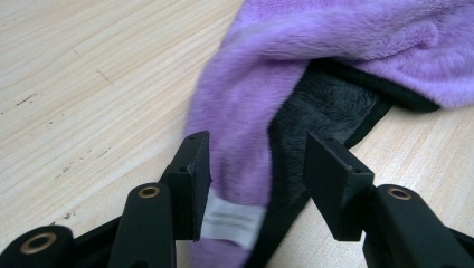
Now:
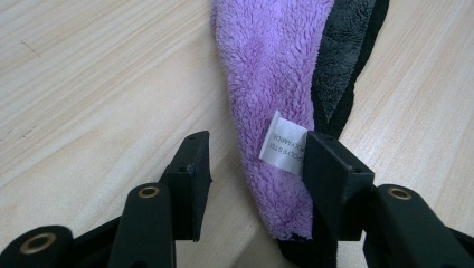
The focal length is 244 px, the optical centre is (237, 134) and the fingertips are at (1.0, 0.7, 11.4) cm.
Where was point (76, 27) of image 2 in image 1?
[143, 59]
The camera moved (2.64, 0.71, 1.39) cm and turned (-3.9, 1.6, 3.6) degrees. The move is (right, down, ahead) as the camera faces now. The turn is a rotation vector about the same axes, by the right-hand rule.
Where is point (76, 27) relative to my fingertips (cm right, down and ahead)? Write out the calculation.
In image 1: (143, 59)
Lens distortion: small
With the camera's turn undone = (143, 59) rotated by (3.9, -1.6, -3.6) degrees = (128, 46)
Parallax in x = 128 − 76 = 52 px
Pixels from centre = 128 − 237 = -109 px
Depth = (focal length × move right − pixels from centre × move ahead) ÷ parallax = (244 × 2.64 − (-109) × 1.39) ÷ 52 = (644.16 − (-151.51)) ÷ 52 = 795.67 ÷ 52 = 15.3 cm
Right of the camera = (x − centre x) × depth ÷ focal length = (76 − 237) × 15.3 ÷ 244 = -10.1 cm
Down from the camera = (y − centre y) × depth ÷ focal length = (27 − 134) × 15.3 ÷ 244 = -6.7 cm
Offset = (right, down, depth) − fingertips = (-10.1, -6.7, 15.3) − (1.0, 0.7, 11.4) = (-11.1, -7.4, 3.9) cm
If I closed now, would that point be between the fingertips? no
